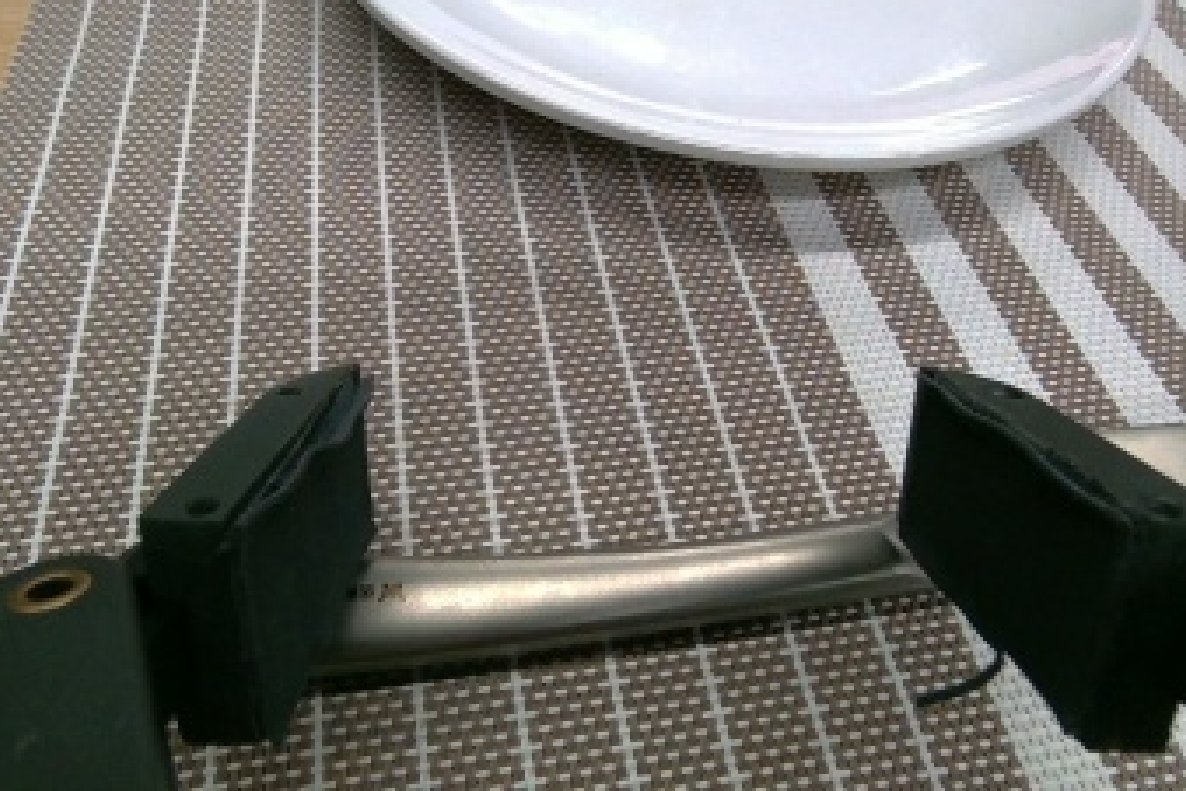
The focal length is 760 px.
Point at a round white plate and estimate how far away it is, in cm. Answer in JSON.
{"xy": [820, 61], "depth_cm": 17.4}
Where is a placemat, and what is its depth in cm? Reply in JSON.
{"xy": [638, 323], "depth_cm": 13.4}
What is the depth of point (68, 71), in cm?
16.1
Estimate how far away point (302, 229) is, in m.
0.141
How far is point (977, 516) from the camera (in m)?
0.080
